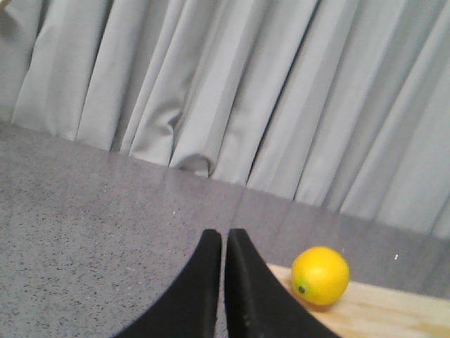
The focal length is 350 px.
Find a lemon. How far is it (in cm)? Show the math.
Pixel: (320, 275)
Opposite edges: (307, 301), (333, 249)
Apparent size = sqrt((333 - 307)^2 + (301 - 249)^2) = 58 px
Actual size ≈ 7.3 cm
Depth = focal length * actual size / apparent size = 350 * 7.3 / 58 = 44.1 cm
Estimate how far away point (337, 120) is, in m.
0.77
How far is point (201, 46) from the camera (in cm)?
72.7
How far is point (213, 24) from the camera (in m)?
0.71
